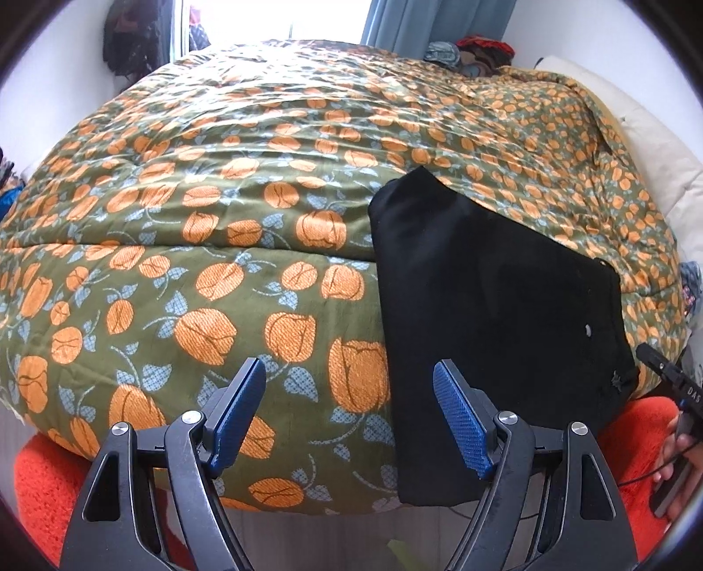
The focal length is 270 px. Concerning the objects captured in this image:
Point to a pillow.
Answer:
[636,145]

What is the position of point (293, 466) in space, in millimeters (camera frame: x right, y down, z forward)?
(-31, 101, 129)

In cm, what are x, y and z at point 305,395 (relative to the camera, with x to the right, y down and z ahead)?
(-2.5, 6.2, 15.0)

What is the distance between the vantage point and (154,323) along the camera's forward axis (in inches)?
5.93

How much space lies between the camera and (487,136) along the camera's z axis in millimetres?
583

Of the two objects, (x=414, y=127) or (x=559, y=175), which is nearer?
(x=414, y=127)

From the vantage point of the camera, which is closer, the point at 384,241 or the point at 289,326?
the point at 289,326

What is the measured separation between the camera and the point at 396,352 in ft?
0.552

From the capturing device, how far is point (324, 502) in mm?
126

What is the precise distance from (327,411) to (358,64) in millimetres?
1113

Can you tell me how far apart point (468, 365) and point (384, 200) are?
0.515 feet

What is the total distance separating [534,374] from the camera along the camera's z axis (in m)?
0.152

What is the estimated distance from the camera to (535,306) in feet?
0.577

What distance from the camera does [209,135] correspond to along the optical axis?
313 millimetres

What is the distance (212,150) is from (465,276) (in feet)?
1.110

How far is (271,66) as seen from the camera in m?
0.611

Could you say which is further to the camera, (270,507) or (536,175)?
(536,175)

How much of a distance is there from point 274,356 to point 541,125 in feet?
3.811
